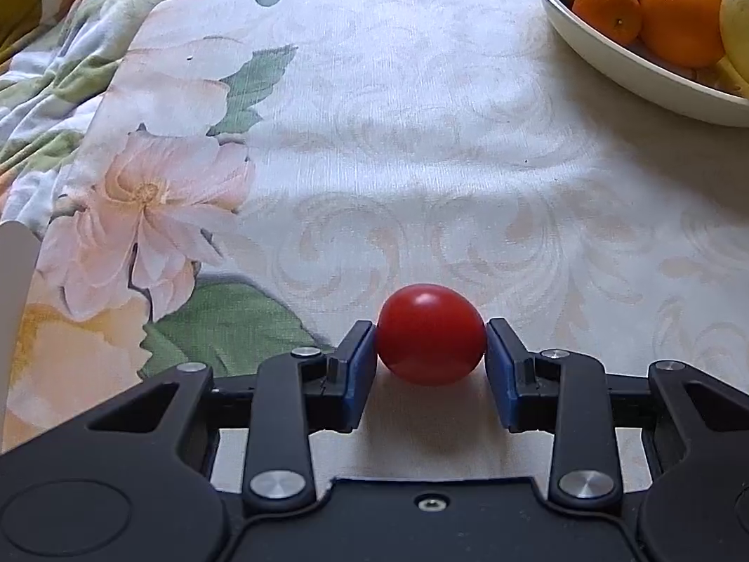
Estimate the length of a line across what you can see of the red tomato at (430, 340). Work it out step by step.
Physical span: about 2.8 cm
Edges: (430, 284), (430, 385)
Span in the image = 385 - 284 = 101 px
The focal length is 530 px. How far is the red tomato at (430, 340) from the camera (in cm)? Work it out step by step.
Distance from the camera = focal length * physical span / span in the image = 530 * 2.8 / 101 = 14.7 cm
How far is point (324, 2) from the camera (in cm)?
28.2
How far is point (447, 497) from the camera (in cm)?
6.0
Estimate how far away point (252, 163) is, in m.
0.21
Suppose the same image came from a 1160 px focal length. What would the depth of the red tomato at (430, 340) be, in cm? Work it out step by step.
Distance from the camera = focal length * physical span / span in the image = 1160 * 2.8 / 101 = 32.2 cm
